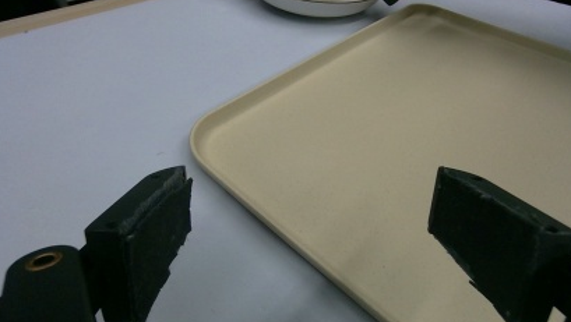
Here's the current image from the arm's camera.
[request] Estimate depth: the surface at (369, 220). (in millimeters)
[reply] 181 mm
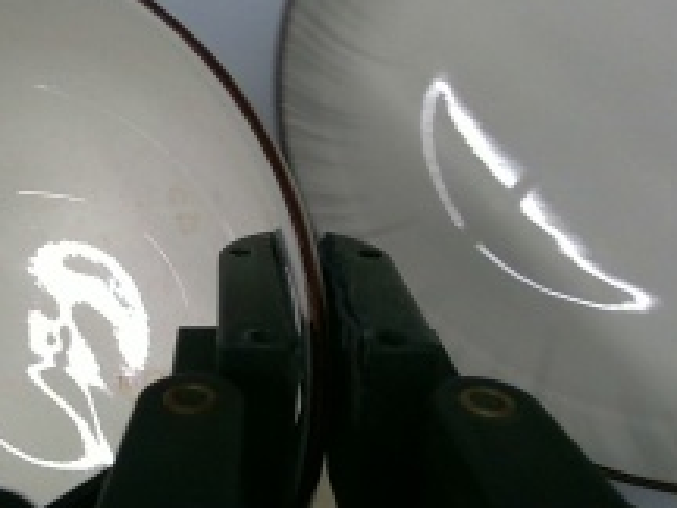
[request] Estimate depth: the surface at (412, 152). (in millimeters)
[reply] 182 mm
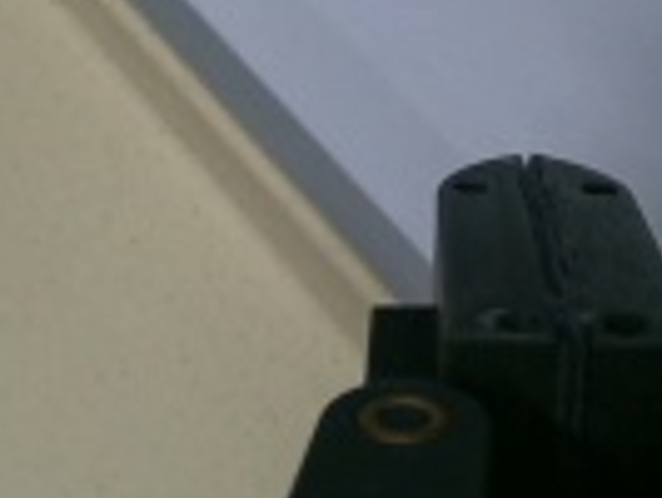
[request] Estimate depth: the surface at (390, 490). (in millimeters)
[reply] 66 mm
